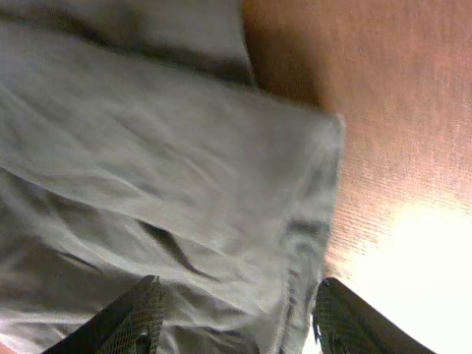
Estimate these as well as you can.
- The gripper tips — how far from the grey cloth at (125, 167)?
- 4.6 inches
